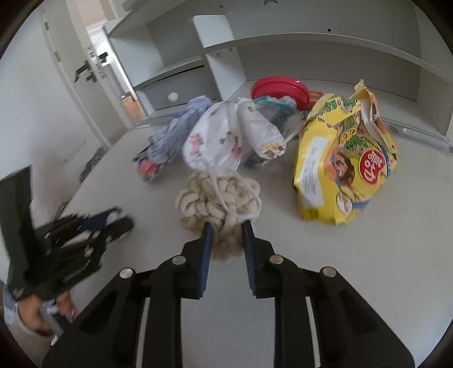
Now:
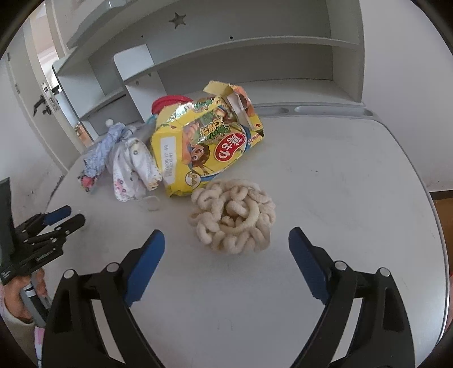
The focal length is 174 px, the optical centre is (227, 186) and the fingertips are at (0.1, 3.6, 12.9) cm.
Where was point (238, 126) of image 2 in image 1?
[373, 141]
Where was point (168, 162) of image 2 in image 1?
[307, 170]
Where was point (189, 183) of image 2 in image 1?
[342, 209]
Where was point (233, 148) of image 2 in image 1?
[376, 169]
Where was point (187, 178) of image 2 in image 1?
[339, 201]
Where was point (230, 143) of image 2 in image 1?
[372, 161]
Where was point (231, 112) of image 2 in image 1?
[361, 121]
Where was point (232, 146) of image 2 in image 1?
[375, 167]
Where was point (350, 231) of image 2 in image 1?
out of view
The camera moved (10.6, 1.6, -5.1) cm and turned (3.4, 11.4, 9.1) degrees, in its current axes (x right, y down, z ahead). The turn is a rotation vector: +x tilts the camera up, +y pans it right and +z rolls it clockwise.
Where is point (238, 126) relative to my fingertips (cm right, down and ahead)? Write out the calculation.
Match in image 1: (373, 141)
Lens distortion: too large to triangulate
Depth by eye ≈ 21.8 cm
Right of the camera ≈ 1.4 cm
Down from the camera ≈ -7.8 cm
From the fingertips = (right, down, depth) − fingertips = (1.4, -7.8, 21.8) − (0.1, 3.6, 12.9) = (1.3, -11.4, 8.9) cm
Between the fingers? no
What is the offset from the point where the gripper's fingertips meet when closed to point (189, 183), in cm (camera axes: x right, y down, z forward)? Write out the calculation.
Match in image 1: (342, 209)
Lens distortion: too large to triangulate
Depth by eye ≈ 17.7 cm
Right of the camera = (x − centre x) × depth ÷ focal length = (189 − 227) × 17.7 ÷ 174 = -3.9 cm
Down from the camera = (y − centre y) × depth ÷ focal length = (183 − 186) × 17.7 ÷ 174 = -0.3 cm
From the fingertips = (right, down, depth) − fingertips = (-3.9, -0.3, 17.7) − (0.1, 3.6, 12.9) = (-4.0, -3.9, 4.8) cm
Between the fingers? no
